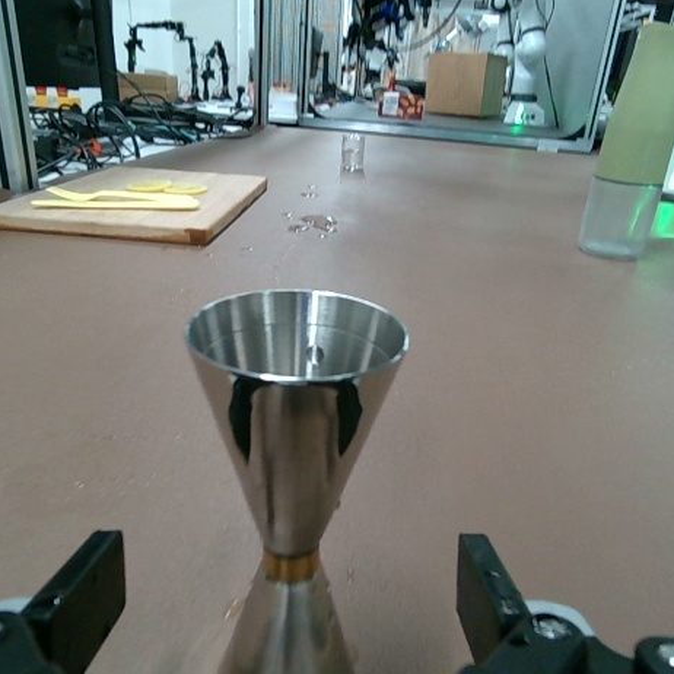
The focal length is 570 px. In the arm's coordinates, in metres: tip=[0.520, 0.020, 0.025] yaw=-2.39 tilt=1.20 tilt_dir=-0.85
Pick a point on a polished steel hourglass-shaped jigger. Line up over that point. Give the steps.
Polished steel hourglass-shaped jigger: at (293, 470)
Spot straight below the gripper: (293, 543)
Gap right in the image ≈ 0.000 m
Gap up in the image ≈ -0.028 m, ignoring height (the point only appears above the landing spot because of the viewpoint)
Image right, in the arm's axes = (cos(yaw), sin(yaw)) = (cos(-2.39), sin(-2.39)) = (-0.731, -0.683)
Image up, in the arm's axes = (-sin(yaw), cos(yaw)) = (0.683, -0.731)
Move = gap right × image right + gap up × image up = 0.000 × (-0.731, -0.683) + (-0.028) × (0.683, -0.731) = (-0.019, 0.020) m
Target = tip + move = (0.520, 0.020) + (-0.019, 0.020) = (0.501, 0.040) m
Length of the move = √((-0.019)² + 0.020²) = 0.028 m
Lined up to begin with (within 0.02 m)? 0.028 ≥ 0.02, so no
